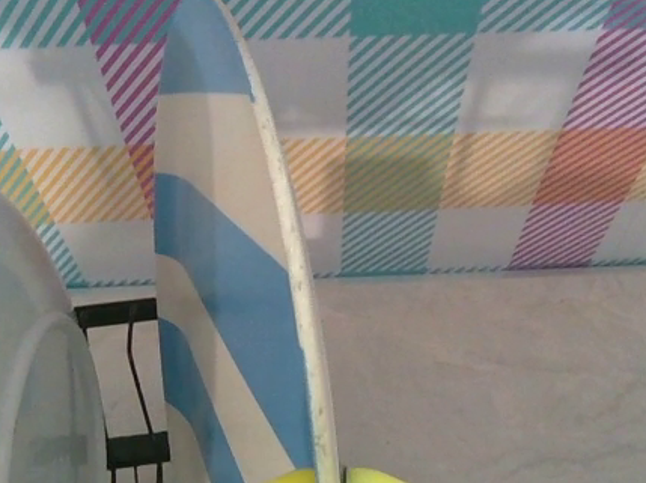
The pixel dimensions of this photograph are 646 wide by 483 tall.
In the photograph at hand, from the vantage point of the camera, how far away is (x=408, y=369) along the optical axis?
20.92 inches

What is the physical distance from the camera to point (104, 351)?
542mm

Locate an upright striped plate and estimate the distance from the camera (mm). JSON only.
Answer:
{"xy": [231, 292], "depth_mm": 156}

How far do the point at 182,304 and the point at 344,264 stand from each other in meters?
0.40

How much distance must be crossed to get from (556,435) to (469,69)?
308 millimetres

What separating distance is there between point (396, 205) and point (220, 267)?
0.40 meters

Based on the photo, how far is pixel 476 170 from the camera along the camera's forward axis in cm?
51.6

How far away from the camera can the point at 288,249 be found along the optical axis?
7.6 centimetres

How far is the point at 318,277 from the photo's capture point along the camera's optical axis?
1.992ft

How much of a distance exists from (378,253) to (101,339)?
0.916 feet

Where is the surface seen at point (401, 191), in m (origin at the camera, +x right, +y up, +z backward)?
(0.070, 0.044, -0.530)

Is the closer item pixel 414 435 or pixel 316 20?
pixel 316 20

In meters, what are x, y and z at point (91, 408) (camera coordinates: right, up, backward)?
(-0.083, -0.060, -0.208)

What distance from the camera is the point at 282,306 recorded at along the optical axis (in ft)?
0.40

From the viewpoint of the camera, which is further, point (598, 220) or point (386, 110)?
point (598, 220)

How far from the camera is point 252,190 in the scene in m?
0.13

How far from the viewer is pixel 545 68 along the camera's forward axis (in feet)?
1.45

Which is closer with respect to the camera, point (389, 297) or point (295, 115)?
point (295, 115)
